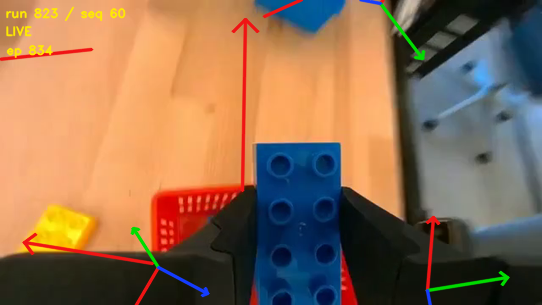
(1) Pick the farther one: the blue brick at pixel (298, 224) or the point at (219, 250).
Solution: blue brick at pixel (298, 224)
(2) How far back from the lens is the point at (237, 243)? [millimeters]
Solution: 68
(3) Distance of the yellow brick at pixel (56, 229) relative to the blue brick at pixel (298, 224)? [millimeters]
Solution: 213
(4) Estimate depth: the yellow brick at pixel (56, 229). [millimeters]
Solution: 211
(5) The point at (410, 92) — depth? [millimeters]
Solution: 407
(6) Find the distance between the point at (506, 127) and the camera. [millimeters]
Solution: 1581
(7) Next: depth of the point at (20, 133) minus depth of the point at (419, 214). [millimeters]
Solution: -100
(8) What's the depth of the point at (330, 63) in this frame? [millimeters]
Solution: 368
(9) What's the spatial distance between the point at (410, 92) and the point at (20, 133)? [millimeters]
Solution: 463
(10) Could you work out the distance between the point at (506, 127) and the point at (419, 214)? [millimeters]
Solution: 1734
